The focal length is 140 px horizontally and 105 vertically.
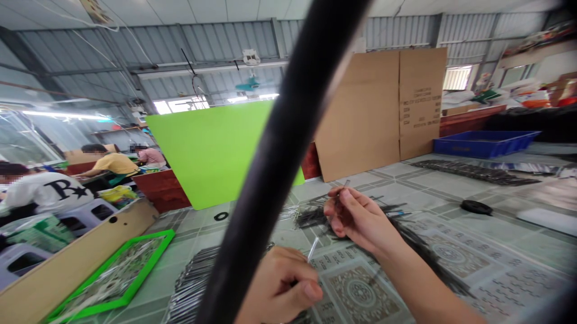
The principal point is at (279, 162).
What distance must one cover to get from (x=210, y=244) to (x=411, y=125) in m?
1.36

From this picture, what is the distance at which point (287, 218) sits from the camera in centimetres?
54.4

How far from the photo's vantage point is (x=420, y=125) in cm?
92.3

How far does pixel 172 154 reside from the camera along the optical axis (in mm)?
656

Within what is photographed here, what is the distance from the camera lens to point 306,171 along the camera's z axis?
852 mm

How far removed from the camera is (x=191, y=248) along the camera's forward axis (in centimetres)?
49.1

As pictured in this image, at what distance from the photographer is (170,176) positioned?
679 mm

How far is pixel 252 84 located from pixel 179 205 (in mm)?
1262

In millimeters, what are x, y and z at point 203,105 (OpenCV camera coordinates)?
(-1754, -1745, 3269)

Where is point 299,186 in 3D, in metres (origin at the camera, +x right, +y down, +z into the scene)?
(0.115, 0.179, 0.790)

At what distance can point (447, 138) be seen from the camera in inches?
38.93

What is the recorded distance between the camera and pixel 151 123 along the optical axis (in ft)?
1.94

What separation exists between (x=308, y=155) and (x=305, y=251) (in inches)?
22.16

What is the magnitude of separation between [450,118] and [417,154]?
38.1 centimetres

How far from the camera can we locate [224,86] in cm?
316.4

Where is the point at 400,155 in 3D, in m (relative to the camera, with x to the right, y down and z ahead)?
(0.833, -0.065, 0.968)

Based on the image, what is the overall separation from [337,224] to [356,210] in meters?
0.03

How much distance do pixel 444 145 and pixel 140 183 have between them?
1868mm
